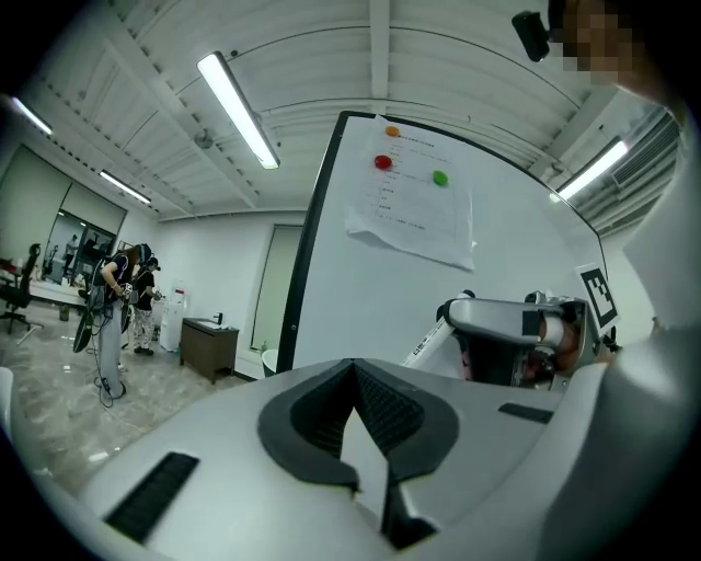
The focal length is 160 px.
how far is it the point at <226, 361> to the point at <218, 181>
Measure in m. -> 2.82 m.
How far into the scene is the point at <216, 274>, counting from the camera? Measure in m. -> 2.46 m.
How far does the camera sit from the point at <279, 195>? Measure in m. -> 2.42 m.
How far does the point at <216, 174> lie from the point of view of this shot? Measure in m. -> 1.85 m.
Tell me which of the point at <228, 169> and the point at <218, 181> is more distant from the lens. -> The point at <218, 181>.
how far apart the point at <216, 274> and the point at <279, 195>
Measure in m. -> 1.77 m.
